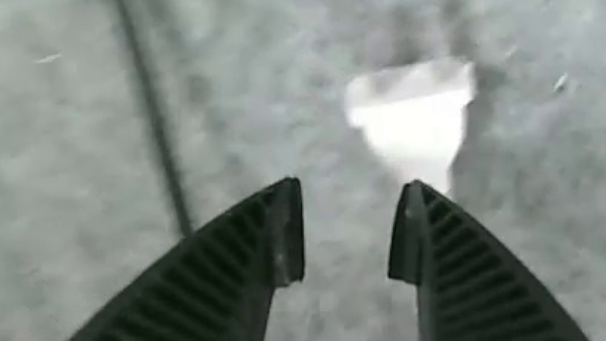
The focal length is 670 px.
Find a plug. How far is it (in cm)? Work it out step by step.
Location: (411, 116)
Opposite edges: (344, 102), (464, 128)
Apparent size = sqrt((464 - 344)^2 + (128 - 102)^2) = 123 px
True size ≈ 2.7 cm
Depth = focal length * true size / apparent size = 670 * 2.7 / 123 = 14.7 cm
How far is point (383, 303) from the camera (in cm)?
17.3
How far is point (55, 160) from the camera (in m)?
0.168
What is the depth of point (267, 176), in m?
0.160
